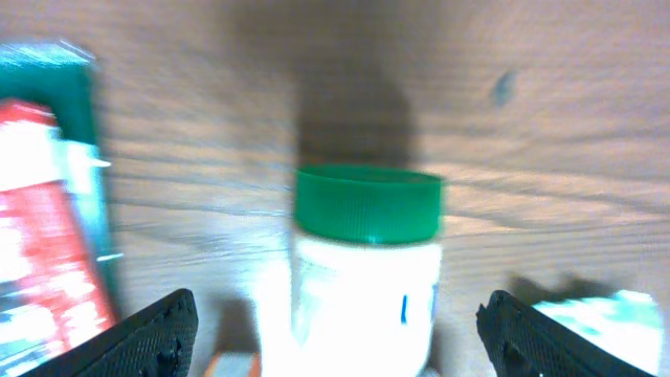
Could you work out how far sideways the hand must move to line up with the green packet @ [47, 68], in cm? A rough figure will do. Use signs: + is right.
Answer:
-14
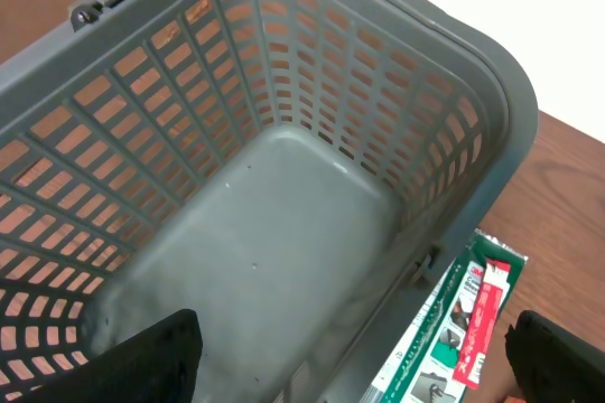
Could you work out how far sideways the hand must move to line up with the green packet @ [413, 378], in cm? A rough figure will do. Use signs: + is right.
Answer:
+7
